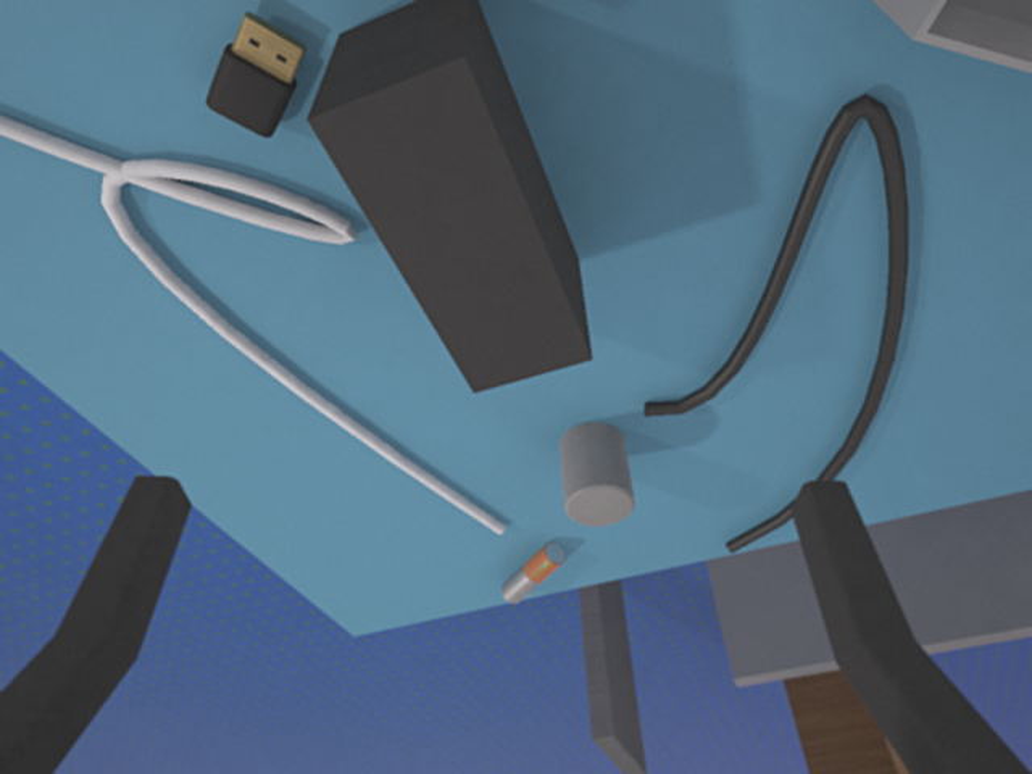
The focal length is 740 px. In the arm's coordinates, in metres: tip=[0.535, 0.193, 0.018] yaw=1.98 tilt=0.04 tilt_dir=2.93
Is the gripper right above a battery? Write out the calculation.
Battery: at (532, 573)
Spot straight below the gripper: (491, 187)
Offset right in the picture: about 0.019 m
Offset up in the picture: about -0.270 m
Picture right, in the arm's axes = (cos(yaw), sin(yaw)) = (cos(1.98), sin(1.98)) = (-0.398, 0.917)
Picture up, in the arm's axes = (-sin(yaw), cos(yaw)) = (-0.917, -0.398)
Move = offset right * picture right + offset up * picture up = 0.019 * (-0.398, 0.917) + (-0.270) * (-0.917, -0.398) = (0.240, 0.125) m
Goal = tip + move = (0.535, 0.193) + (0.240, 0.125) = (0.775, 0.318) m
Length of the move = sqrt(0.240^2 + 0.125^2) = 0.271 m
Lined up (within 0.02 m)? 0.271 >= 0.02, so no
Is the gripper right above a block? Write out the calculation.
Block: at (455, 189)
Spot straight below the gripper: (491, 187)
Offset right in the picture: about -0.009 m
Offset up in the picture: about 0.000 m
Picture right, in the arm's axes = (cos(yaw), sin(yaw)) = (cos(1.98), sin(1.98)) = (-0.398, 0.917)
Picture up, in the arm's axes = (-sin(yaw), cos(yaw)) = (-0.917, -0.398)
Move = offset right * picture right + offset up * picture up = -0.009 * (-0.398, 0.917) + 0.000 * (-0.917, -0.398) = (0.004, -0.008) m
Goal = tip + move = (0.535, 0.193) + (0.004, -0.008) = (0.539, 0.185) m
Length of the move = sqrt(0.004^2 + (-0.008)^2) = 0.009 m
Lined up (within 0.02 m)? 0.009 < 0.02, so yes
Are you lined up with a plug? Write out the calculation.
Plug: at (257, 76)
Spot straight below the gripper: (491, 187)
Offset right in the picture: about -0.068 m
Offset up in the picture: about 0.011 m
Picture right, in the arm's axes = (cos(yaw), sin(yaw)) = (cos(1.98), sin(1.98)) = (-0.398, 0.917)
Picture up, in the arm's axes = (-sin(yaw), cos(yaw)) = (-0.917, -0.398)
Move = offset right * picture right + offset up * picture up = -0.068 * (-0.398, 0.917) + 0.011 * (-0.917, -0.398) = (0.017, -0.067) m
Goal = tip + move = (0.535, 0.193) + (0.017, -0.067) = (0.552, 0.126) m
Length of the move = sqrt(0.017^2 + (-0.067)^2) = 0.069 m
Lined up (within 0.02 m)? 0.069 >= 0.02, so no
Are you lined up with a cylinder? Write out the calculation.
Cylinder: at (595, 474)
Spot straight below the gripper: (491, 187)
Offset right in the picture: about 0.044 m
Offset up in the picture: about -0.155 m
Picture right, in the arm's axes = (cos(yaw), sin(yaw)) = (cos(1.98), sin(1.98)) = (-0.398, 0.917)
Picture up, in the arm's axes = (-sin(yaw), cos(yaw)) = (-0.917, -0.398)
Move = offset right * picture right + offset up * picture up = 0.044 * (-0.398, 0.917) + (-0.155) * (-0.917, -0.398) = (0.125, 0.102) m
Goal = tip + move = (0.535, 0.193) + (0.125, 0.102) = (0.660, 0.295) m
Length of the move = sqrt(0.125^2 + 0.102^2) = 0.161 m
Lined up (within 0.02 m)? 0.161 >= 0.02, so no
